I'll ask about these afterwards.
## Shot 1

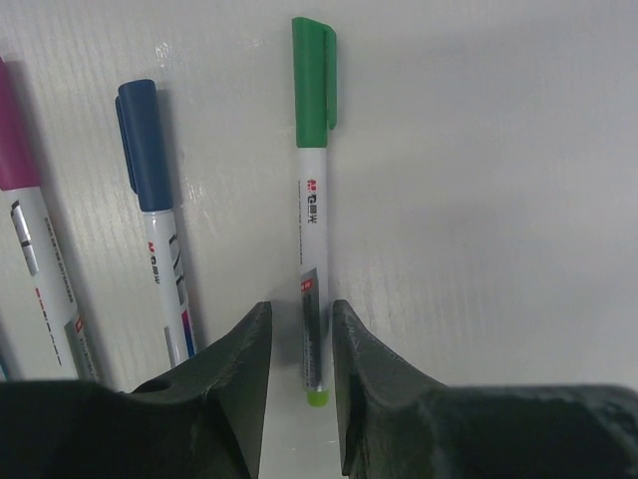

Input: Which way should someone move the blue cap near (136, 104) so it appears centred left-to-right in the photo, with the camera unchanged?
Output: right
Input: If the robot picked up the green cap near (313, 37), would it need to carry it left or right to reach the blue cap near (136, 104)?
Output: left
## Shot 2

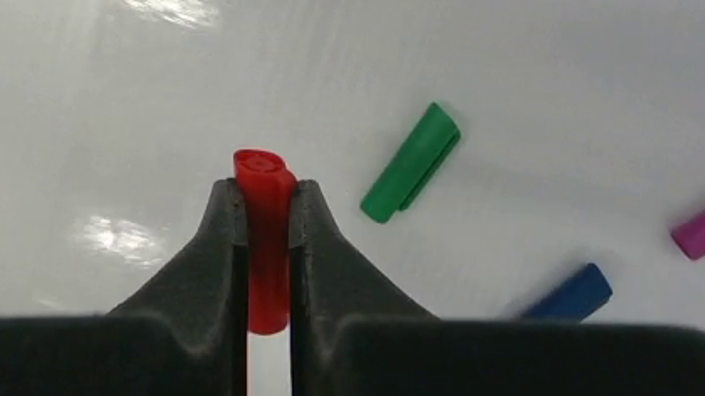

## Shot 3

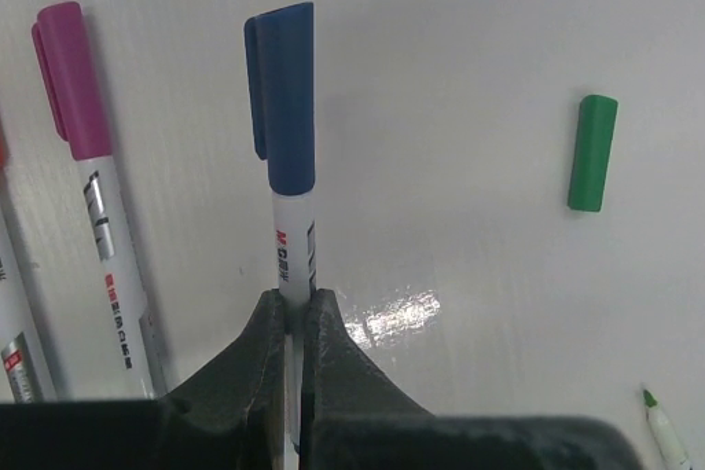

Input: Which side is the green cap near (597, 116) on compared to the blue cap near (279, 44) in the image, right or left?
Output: right
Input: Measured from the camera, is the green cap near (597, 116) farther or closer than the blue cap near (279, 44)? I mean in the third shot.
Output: farther
